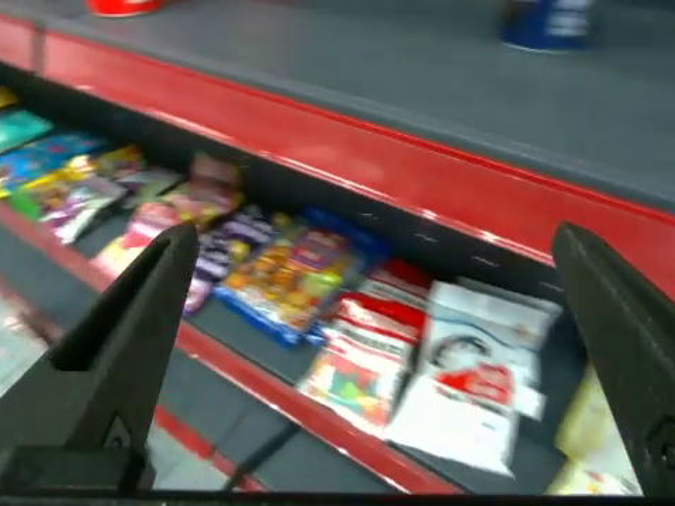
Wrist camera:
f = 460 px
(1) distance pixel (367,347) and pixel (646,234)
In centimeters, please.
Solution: 42.7 centimetres
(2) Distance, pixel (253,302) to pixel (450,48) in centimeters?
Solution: 43.9 centimetres
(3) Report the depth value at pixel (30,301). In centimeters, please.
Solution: 124.6 centimetres
